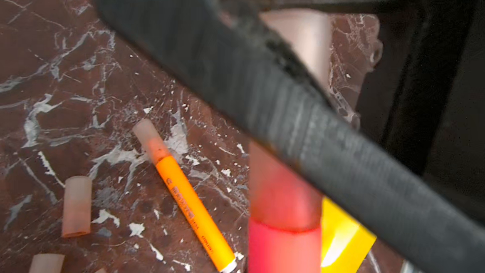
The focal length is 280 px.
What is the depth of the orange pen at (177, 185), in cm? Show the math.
Actual size ≈ 13.4 cm
Edge pixels: (138, 123), (232, 271)
Size in pixels = √((232 − 138)² + (271 − 123)²) = 175 px
Distance = focal length × actual size ÷ size in pixels = 280 × 13.4 ÷ 175 = 21.4 cm
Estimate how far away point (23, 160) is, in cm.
19.5
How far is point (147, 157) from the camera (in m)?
0.234
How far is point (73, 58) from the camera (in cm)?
24.0
